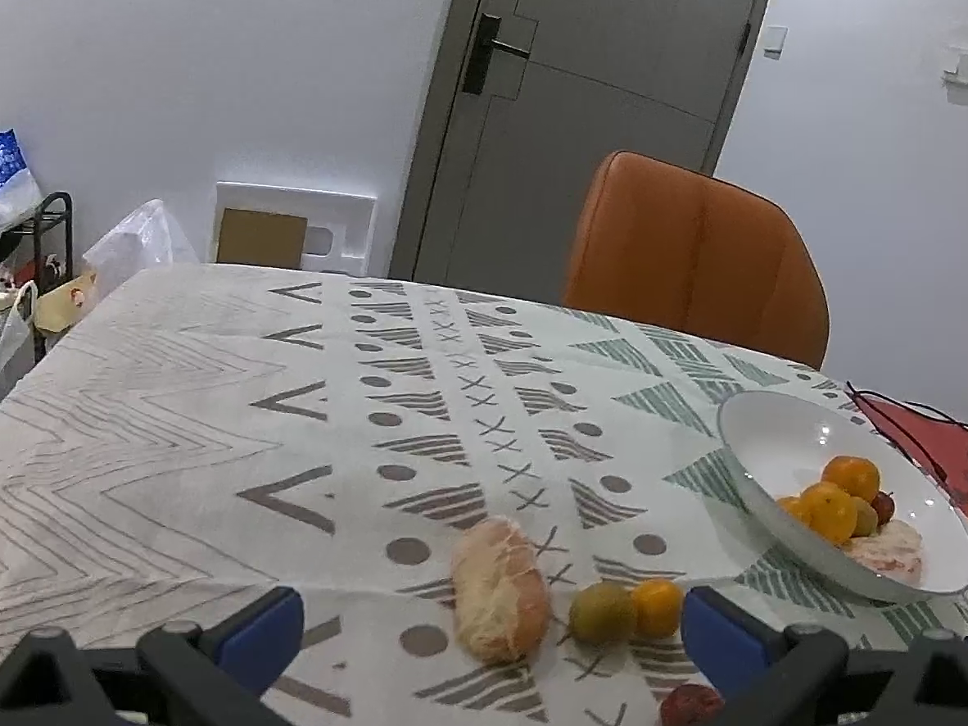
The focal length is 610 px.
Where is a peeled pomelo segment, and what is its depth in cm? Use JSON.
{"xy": [500, 601], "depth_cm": 22.7}
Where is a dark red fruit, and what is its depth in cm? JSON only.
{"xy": [691, 707], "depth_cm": 19.8}
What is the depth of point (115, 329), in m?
0.34
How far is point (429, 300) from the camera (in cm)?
50.0
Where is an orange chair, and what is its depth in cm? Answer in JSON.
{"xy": [695, 263], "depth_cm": 84.0}
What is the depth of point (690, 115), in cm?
156.5
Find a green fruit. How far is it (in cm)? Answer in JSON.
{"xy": [601, 613], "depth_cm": 23.0}
